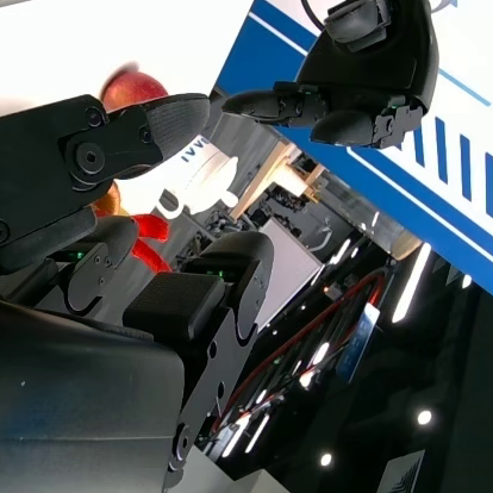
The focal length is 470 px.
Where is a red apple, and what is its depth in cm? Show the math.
Pixel: (132, 87)
Edge pixels: (103, 96), (156, 81)
Size in pixels = √((156 − 103)² + (96 − 81)²) = 55 px
Physical size ≈ 5.3 cm
Depth = focal length × physical size ÷ size in pixels = 470 × 5.3 ÷ 55 = 45.3 cm
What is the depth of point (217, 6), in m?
0.506
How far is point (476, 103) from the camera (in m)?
0.976
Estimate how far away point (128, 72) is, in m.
0.441
